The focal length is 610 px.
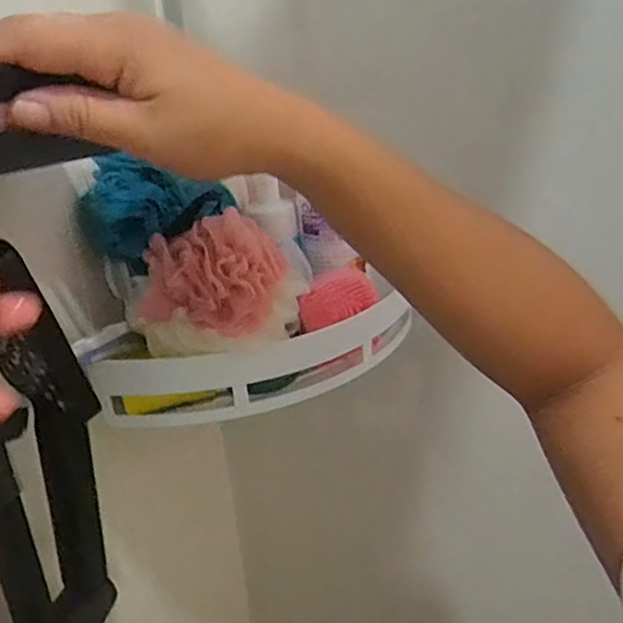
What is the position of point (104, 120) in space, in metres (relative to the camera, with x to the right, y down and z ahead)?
(-0.083, -0.077, 0.245)

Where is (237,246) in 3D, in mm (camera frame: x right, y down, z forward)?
(-52, -45, 422)

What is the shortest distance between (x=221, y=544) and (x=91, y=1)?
704 mm

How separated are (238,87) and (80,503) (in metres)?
0.298

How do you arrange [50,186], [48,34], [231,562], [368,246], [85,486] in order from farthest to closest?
[231,562] > [50,186] > [85,486] > [368,246] > [48,34]

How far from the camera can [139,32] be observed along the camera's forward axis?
235mm

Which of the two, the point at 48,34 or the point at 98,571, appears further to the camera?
the point at 98,571

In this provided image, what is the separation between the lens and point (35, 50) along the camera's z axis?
230 millimetres

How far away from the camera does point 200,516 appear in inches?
34.76

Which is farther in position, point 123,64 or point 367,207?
point 367,207

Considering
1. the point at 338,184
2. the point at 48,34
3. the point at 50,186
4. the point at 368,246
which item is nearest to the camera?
the point at 48,34

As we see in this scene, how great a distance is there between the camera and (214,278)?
422 millimetres

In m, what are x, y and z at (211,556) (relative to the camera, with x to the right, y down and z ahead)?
(-0.149, 0.365, 0.893)

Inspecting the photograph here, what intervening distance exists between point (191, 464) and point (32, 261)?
0.486 meters

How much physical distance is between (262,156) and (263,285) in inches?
7.12

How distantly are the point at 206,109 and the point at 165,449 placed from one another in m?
0.714

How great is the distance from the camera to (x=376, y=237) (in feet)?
0.979

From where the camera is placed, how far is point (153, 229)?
0.456m

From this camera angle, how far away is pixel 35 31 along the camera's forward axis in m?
0.229

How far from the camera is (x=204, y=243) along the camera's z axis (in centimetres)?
42.8

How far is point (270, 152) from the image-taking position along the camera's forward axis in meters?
0.261

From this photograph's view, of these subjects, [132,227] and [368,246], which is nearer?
[368,246]

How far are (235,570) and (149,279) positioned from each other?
58.8 cm
